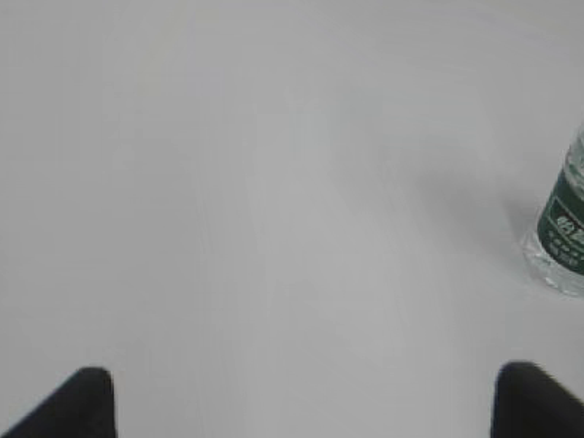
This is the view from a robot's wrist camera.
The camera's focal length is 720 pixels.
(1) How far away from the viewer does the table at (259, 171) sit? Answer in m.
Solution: 0.511
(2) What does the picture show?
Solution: A clear bottle with a dark green label stands at the right edge of a plain pale surface, with two dark gripper fingers in the bottom corners.
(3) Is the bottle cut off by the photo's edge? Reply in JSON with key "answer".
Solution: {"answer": "yes"}
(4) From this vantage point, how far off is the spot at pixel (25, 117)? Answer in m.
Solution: 0.551
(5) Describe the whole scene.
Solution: A mostly bare, light grey or white surface fills the view. At the right edge is part of a clear bottle with a green label and white lettering, casting a soft shadow. Two black gripper fingertips poke in at the bottom left and bottom right corners.
